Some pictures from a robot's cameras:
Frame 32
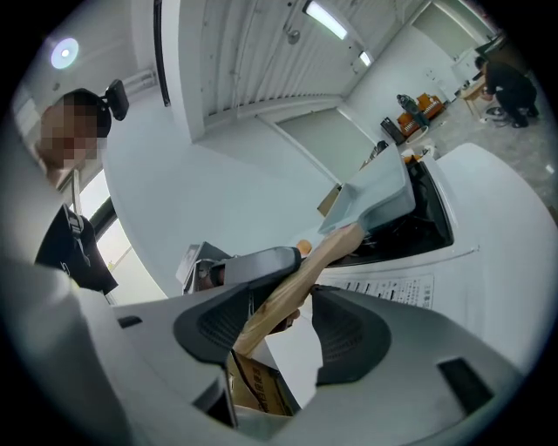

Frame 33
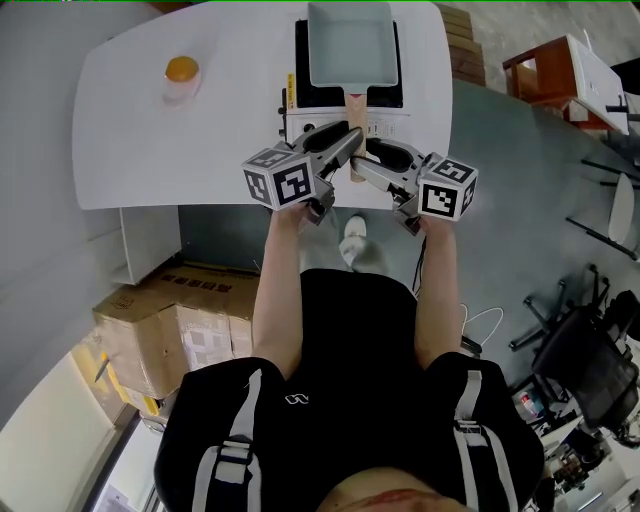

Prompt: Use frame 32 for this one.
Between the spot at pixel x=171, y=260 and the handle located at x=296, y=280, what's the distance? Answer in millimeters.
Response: Roughly 1293mm

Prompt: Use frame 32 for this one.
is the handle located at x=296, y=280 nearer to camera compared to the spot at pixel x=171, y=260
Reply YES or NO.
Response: YES

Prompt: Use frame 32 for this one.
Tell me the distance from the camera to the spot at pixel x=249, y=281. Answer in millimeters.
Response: Roughly 108mm

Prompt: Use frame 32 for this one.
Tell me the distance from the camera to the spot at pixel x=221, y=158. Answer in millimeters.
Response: Roughly 1369mm

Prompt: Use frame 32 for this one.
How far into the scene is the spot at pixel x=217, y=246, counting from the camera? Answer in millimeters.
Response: Roughly 1093mm

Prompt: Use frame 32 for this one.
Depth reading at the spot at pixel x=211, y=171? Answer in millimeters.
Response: Roughly 1285mm

